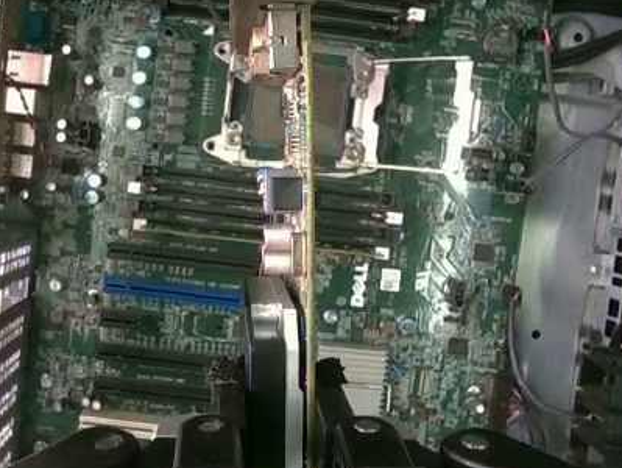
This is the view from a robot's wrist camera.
Input: For this photo, is the motherboard at <434, 208> or the gpu at <275, 348> closer to the camera?
Output: The gpu
Input: the camera and pixel <142, 386> less than 70 centimeters apart? Yes or no?
Output: Yes
Input: If you stretched a string from pixel <106, 150> straight to the gpu at <275, 348>, how long would it be?
Output: 24.9 centimeters
Input: Tell me how far it is between pixel <557, 439> and the motherboard at <434, 208>.
Output: 16.1 centimeters
Input: 80 centimeters: is pixel <512, 319> farther than that from the camera? Yes or no?
Output: No
Input: Guess how far pixel <473, 159> is from the lens.
Output: 36.2 centimeters
Input: Depth reading at pixel <557, 439>?
Output: 39.6 centimeters
Input: What distance is pixel <515, 303> from the camera at?
Output: 36.1 centimeters
